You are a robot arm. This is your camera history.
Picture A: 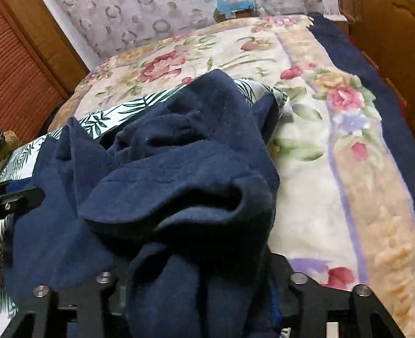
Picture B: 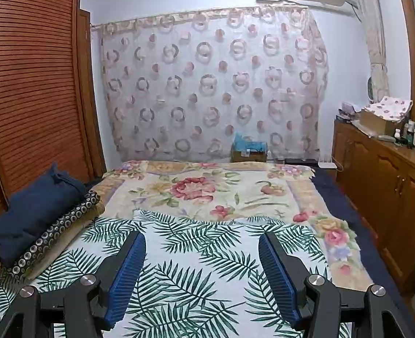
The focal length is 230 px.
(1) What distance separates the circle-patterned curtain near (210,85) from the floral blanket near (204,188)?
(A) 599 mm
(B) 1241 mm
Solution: B
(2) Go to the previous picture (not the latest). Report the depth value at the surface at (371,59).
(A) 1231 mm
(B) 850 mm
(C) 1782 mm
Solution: A
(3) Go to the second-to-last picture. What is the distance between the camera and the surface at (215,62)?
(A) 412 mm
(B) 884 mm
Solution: B
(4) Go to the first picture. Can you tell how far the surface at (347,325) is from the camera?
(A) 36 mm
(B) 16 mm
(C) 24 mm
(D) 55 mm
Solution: D
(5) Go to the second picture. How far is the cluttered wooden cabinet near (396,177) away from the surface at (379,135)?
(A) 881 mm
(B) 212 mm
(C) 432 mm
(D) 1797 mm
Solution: C
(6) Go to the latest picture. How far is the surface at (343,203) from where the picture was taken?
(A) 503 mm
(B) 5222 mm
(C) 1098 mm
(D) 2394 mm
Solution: C
